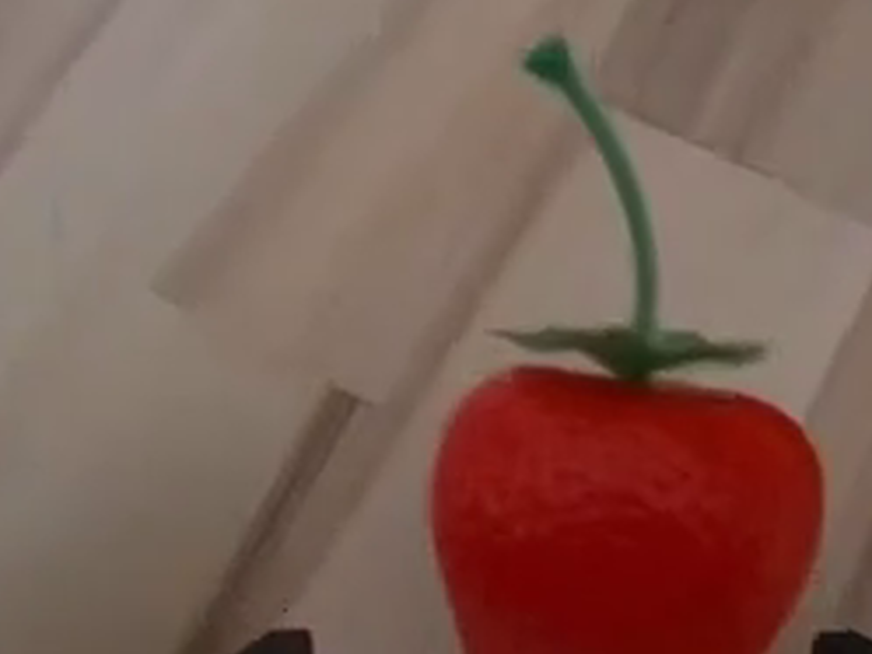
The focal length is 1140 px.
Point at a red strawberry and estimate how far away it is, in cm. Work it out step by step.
Position in the image: (621, 484)
Edges: (498, 376), (809, 446)
Span in the image = sqrt((809 - 498)**2 + (446 - 376)**2) = 319 px
Physical span ~ 3.2 cm
Depth = focal length * physical span / span in the image = 1140 * 3.2 / 319 = 11.4 cm
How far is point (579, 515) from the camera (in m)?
0.11
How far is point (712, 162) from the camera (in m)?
0.15
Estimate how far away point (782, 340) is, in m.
0.14
